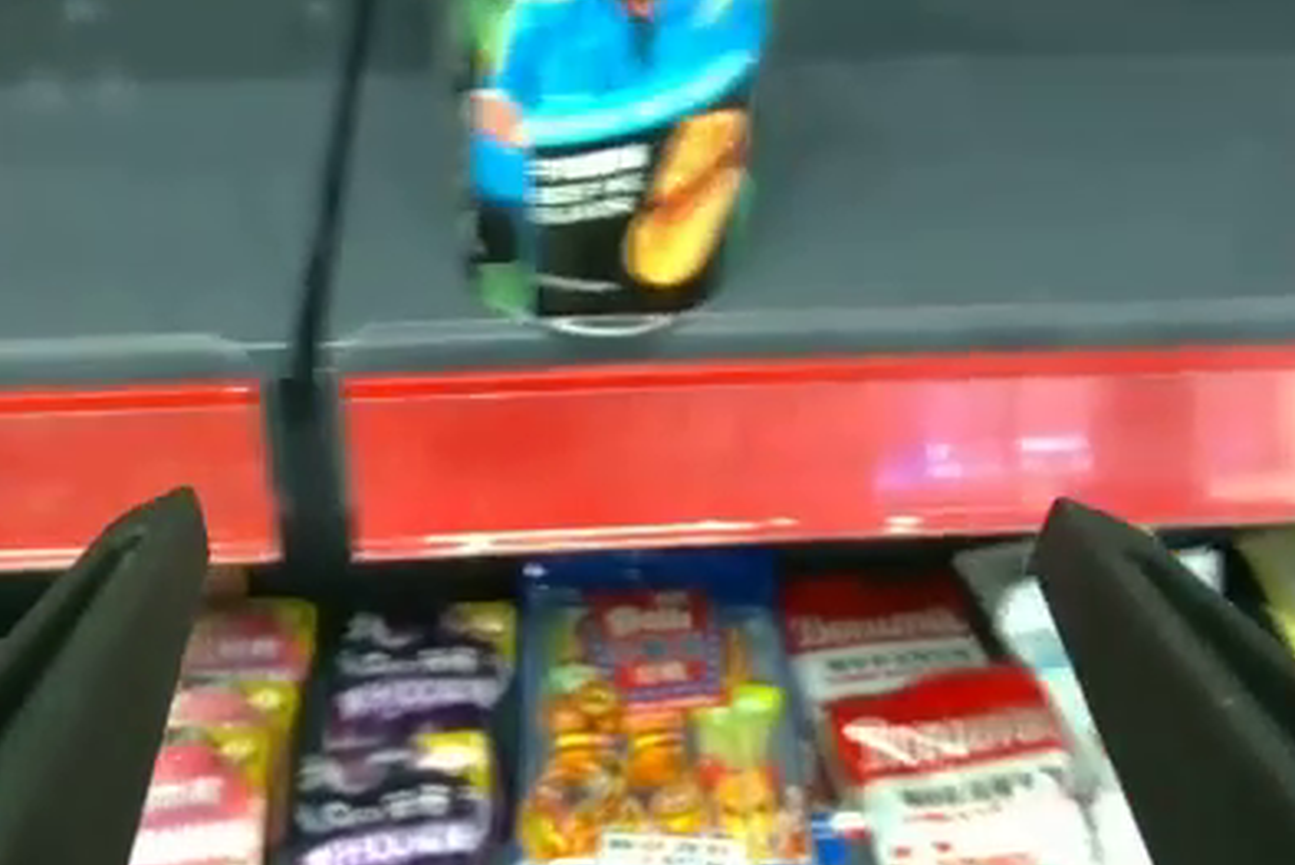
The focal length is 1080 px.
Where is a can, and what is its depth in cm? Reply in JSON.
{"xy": [609, 54], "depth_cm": 18.8}
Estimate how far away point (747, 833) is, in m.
0.56
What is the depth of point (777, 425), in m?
0.23
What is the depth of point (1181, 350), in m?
0.23
